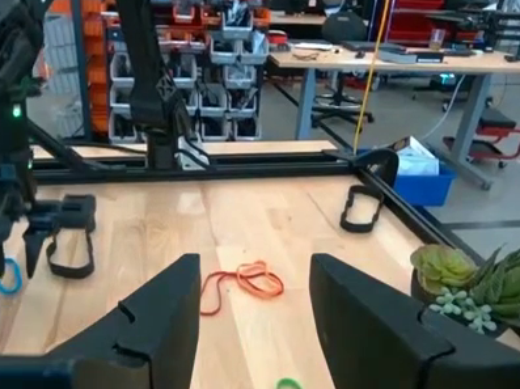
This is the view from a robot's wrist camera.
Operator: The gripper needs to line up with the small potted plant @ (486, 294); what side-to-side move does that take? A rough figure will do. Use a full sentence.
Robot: Laterally, the small potted plant @ (486, 294) lies away from the gripper tips by 24 centimeters to the right.
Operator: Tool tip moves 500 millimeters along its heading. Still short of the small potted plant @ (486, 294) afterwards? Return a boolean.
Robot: false
